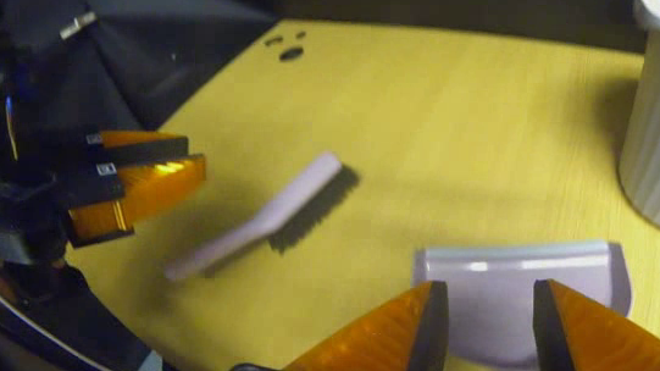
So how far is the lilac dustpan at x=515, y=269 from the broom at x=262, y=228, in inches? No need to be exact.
Around 10 inches
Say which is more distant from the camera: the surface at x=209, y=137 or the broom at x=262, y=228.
The surface at x=209, y=137
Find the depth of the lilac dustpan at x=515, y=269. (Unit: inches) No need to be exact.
Around 13 inches
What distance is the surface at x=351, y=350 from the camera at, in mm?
Around 111 millimeters
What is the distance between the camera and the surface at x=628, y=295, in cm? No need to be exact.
Around 25 centimeters
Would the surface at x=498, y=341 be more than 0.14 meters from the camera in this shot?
Yep
